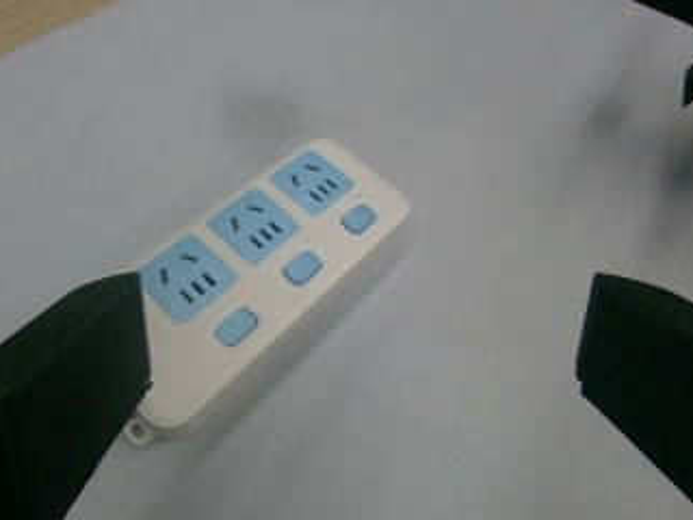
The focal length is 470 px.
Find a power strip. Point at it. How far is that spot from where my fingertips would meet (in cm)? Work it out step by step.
Where the fingertips would meet: at (358, 291), depth ≈ 11.4 cm
Power strip: at (278, 269), depth ≈ 22.0 cm
Forward = object depth - fingertip depth = 22.0 - 11.4 = 10.6 cm
Right of the fingertips ≈ -2.8 cm
Down from the fingertips ≈ -0.3 cm
Distance = √(forward² + right² + down²) = √(10.6² + (-2.8)² + (-0.3)²) = 11.0 cm
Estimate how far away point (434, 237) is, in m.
0.280
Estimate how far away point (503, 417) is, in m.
0.230
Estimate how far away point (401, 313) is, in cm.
25.1
